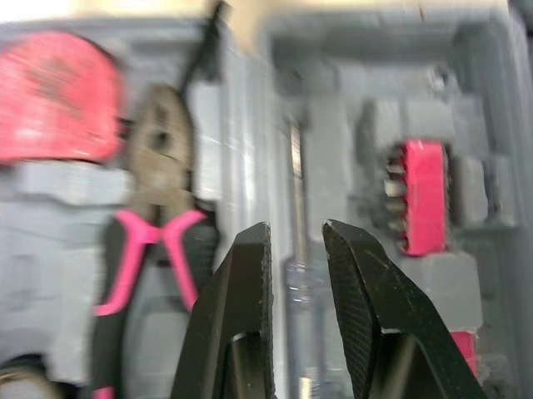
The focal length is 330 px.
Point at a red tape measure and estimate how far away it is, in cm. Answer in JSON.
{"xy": [50, 96], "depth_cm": 13.8}
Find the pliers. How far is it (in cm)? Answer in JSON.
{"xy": [159, 199], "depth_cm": 13.5}
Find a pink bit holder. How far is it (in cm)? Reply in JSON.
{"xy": [422, 195], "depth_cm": 13.3}
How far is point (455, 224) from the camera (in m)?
0.137
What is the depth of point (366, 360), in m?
0.063
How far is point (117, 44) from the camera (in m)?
0.148
